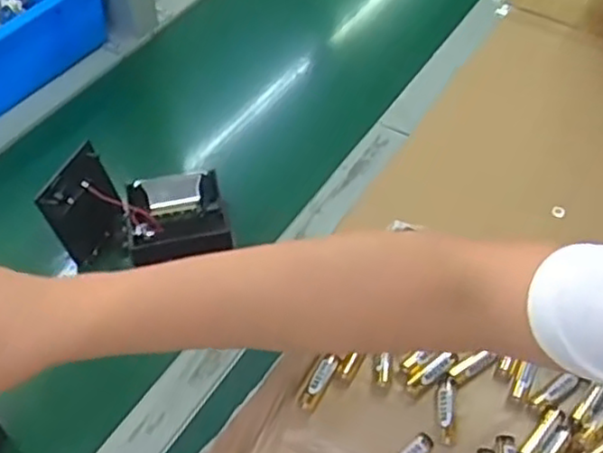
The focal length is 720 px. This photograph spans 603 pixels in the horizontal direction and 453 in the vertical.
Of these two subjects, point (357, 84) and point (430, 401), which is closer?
point (430, 401)

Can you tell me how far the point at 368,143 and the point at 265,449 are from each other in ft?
1.119

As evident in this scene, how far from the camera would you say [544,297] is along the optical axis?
37.4 cm

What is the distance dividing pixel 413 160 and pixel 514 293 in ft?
1.296

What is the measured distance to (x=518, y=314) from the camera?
1.392ft

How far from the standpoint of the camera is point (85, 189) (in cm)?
63.7

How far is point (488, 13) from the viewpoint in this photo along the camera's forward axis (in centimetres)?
93.0

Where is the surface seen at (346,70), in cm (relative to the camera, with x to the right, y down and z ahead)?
(8.8, -30.5, 140.5)

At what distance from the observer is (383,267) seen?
0.428 meters

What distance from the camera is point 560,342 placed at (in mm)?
373

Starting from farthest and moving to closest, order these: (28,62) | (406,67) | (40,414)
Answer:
(406,67) → (28,62) → (40,414)

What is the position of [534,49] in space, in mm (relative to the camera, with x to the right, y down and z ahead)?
(278, -211, 849)

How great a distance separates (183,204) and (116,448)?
22.4 centimetres

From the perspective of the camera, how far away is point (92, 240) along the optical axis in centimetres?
64.7

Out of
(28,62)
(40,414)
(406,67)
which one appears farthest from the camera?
(406,67)

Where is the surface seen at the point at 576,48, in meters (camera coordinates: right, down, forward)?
(0.331, -0.214, 0.856)

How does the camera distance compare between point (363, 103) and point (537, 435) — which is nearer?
point (537, 435)

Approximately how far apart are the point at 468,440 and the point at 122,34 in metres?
0.606

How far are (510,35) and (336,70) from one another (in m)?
0.599

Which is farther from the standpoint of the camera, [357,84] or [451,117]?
[357,84]

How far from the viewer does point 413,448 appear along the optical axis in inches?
20.36

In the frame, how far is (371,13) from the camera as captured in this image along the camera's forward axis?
4.152 feet

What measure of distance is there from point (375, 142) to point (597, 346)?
0.419 meters
